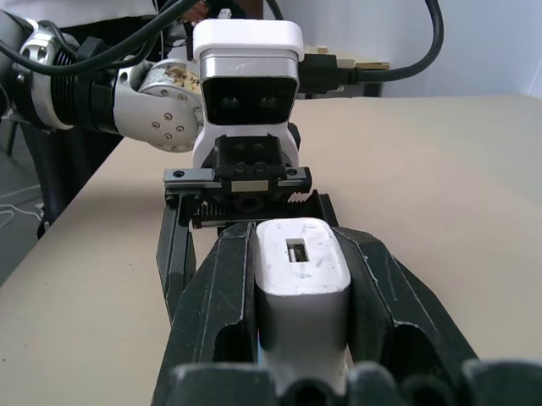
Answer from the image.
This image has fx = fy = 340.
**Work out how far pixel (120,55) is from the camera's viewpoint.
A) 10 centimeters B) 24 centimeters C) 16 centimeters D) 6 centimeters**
C) 16 centimeters

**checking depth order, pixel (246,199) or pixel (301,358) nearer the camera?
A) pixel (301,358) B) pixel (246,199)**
A) pixel (301,358)

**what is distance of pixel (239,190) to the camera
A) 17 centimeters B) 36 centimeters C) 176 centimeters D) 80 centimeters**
A) 17 centimeters

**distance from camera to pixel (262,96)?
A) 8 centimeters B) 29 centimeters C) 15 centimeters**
C) 15 centimeters

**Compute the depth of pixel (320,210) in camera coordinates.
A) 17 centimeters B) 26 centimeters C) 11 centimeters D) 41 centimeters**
A) 17 centimeters

